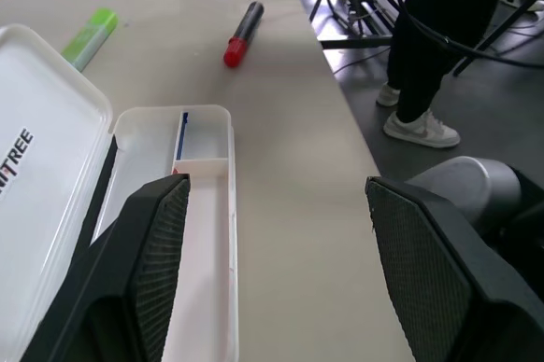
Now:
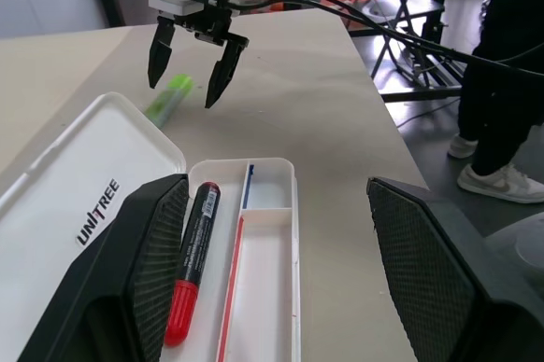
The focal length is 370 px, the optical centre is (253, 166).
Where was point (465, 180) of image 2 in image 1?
[390, 127]
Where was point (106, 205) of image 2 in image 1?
[17, 160]
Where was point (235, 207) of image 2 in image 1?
[167, 158]
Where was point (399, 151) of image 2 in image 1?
[335, 100]
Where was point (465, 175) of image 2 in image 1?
[390, 122]
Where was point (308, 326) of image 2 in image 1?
[245, 275]
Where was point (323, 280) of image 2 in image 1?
[260, 230]
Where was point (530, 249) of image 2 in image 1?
[445, 192]
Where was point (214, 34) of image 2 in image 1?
moved
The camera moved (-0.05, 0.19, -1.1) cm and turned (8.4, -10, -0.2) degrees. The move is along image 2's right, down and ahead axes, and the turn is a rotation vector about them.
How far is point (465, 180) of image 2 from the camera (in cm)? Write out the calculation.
Same point in image 1: (390, 127)
Lens distortion: small
Corrected for the turn = (390, 127) rotated by (-8.4, 10, 0.2) degrees = (469, 181)
Shift in x = 469 − 465 = 4 px, too small to triangulate
Estimated depth ≈ 106.7 cm
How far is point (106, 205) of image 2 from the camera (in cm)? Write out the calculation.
Same point in image 1: (17, 160)
Lens distortion: small
Corrected for the turn = (17, 160) rotated by (-8.4, 10, 0.2) degrees = (98, 212)
Shift in x = 98 − 106 = -8 px, too small to triangulate
Estimated depth ≈ 19.9 cm
